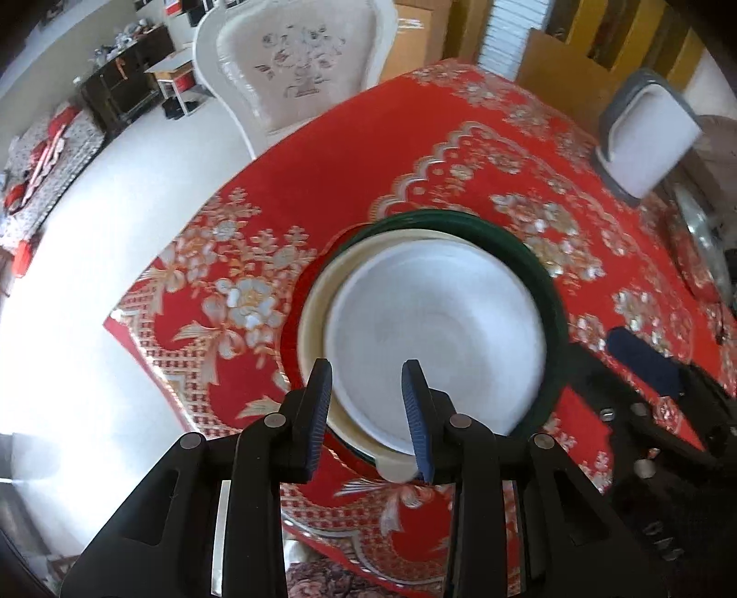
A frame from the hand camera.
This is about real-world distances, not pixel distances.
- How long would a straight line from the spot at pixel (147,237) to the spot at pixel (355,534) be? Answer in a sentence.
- It's about 1.562 metres.
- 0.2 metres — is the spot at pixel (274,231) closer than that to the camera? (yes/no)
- No
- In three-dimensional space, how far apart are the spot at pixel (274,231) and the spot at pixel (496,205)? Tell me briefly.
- Estimated: 0.250 metres.
